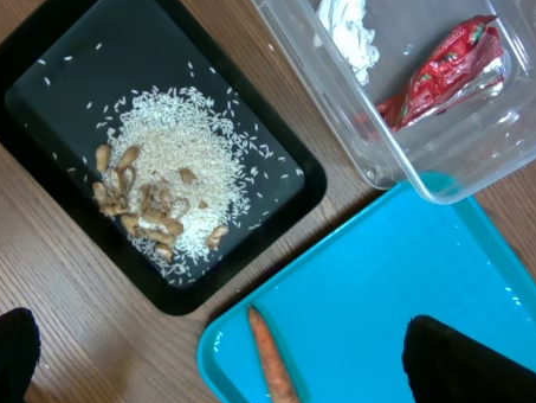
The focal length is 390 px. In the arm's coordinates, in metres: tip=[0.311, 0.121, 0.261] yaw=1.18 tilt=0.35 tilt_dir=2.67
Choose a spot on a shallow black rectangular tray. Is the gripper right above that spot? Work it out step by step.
Shallow black rectangular tray: pixel (6, 68)
Going straight down, the gripper lands at: (213, 200)
Error right in the image ≈ -0.179 m
Error up in the image ≈ 0.115 m
Image right, in the arm's axes = (cos(yaw), sin(yaw)) = (cos(1.18), sin(1.18)) = (0.381, 0.925)
Image up, in the arm's axes = (-sin(yaw), cos(yaw)) = (-0.925, 0.381)
Move = error right × image right + error up × image up = -0.179 × (0.381, 0.925) + 0.115 × (-0.925, 0.381) = (-0.175, -0.122) m
Goal = tip + move = (0.311, 0.121) + (-0.175, -0.122) = (0.136, -0.001) m
Length of the move = √((-0.175)² + (-0.122)²) = 0.213 m
Lined up (within 0.02 m)? 0.213 ≥ 0.02, so no
